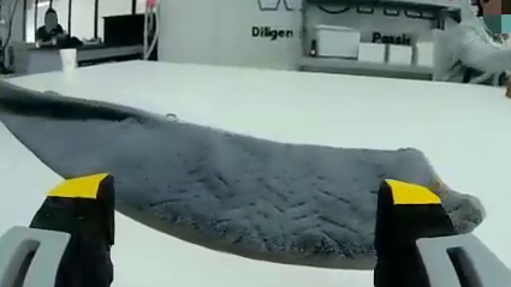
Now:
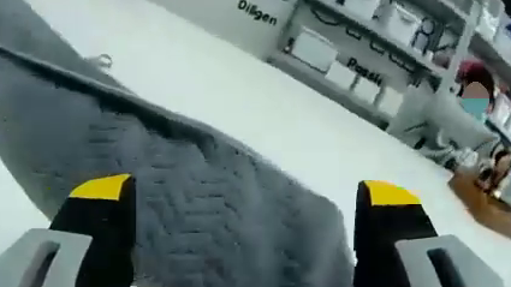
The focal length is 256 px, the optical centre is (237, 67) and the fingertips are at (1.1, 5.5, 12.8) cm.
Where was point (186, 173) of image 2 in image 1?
[276, 168]
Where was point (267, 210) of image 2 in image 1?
[354, 171]
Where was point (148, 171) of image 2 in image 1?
[246, 176]
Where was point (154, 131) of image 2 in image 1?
[236, 149]
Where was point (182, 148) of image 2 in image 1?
[265, 154]
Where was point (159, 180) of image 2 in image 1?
[258, 179]
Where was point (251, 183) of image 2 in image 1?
[331, 158]
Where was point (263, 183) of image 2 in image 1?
[341, 156]
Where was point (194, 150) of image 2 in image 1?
[274, 152]
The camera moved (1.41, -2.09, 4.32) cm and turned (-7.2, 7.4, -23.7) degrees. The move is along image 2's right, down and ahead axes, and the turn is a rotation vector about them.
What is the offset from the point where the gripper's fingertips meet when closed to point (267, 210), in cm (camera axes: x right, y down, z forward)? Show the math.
In image 1: (354, 171)
Lens distortion: large, but it has little effect on this depth
Without the rotation = (354, 171) rotated by (7.2, -7.4, 23.7) degrees = (272, 161)
Shift in y = 161 - 210 = -49 px
Pixels from centre = 161 - 67 = 94 px
Depth = (focal length × move down - pixels from centre × move ahead) / shift = (256 × (-2.09) - 94 × 4.32) / (-49) = (-535.04 - 406.08) / (-49) = -941.12 / (-49) = 19.2 cm
Right of the camera ≈ 2.5 cm
Down from the camera ≈ 12.2 cm
From the fingertips = (right, down, depth) - fingertips = (2.5, 12.2, 19.2) - (1.1, 5.5, 12.8) = (1.4, 6.7, 6.4) cm
Between the fingers? no
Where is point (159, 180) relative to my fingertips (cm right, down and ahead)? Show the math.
In image 1: (258, 179)
Lens distortion: too large to triangulate
Estimated depth ≈ 17.4 cm
Right of the camera ≈ -5.9 cm
Down from the camera ≈ 8.6 cm
From the fingertips = (right, down, depth) - fingertips = (-5.9, 8.6, 17.4) - (1.1, 5.5, 12.8) = (-7.0, 3.1, 4.6) cm
Between the fingers? no
